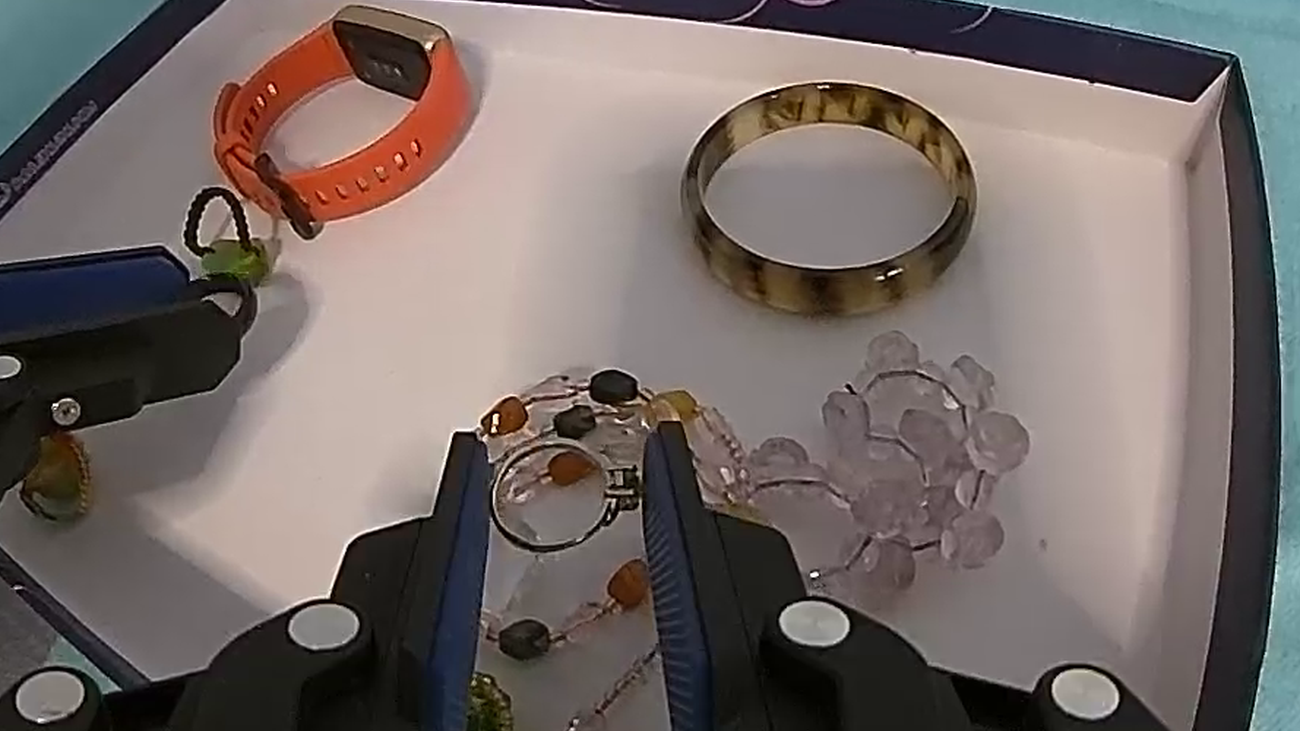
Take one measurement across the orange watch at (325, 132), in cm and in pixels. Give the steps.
Physical span ≈ 6.4 cm
Edges: (238, 191), (453, 47)
Span in the image = sqrt((453 - 238)^2 + (191 - 47)^2) = 259 px
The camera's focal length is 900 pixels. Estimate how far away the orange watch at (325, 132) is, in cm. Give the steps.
Depth = focal length * physical span / span in the image = 900 * 6.4 / 259 = 22.2 cm
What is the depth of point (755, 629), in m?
0.082
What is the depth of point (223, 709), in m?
0.063
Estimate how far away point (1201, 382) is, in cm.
13.1
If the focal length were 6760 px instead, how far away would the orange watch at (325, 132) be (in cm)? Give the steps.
Depth = focal length * physical span / span in the image = 6760 * 6.4 / 259 = 167.0 cm
